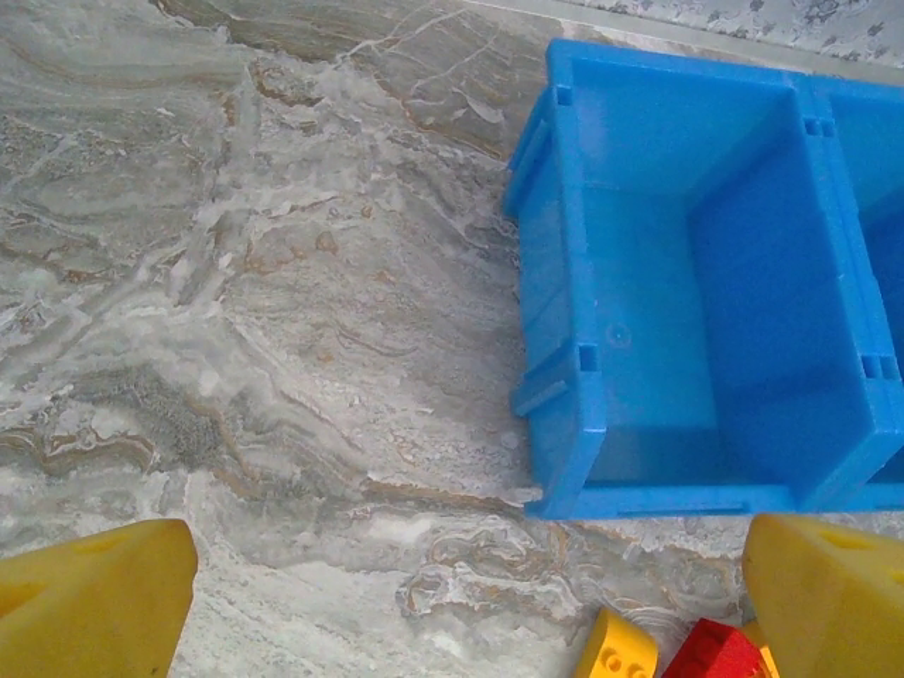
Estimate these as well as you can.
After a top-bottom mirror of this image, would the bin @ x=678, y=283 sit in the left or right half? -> right
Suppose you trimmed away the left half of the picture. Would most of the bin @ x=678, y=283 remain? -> yes
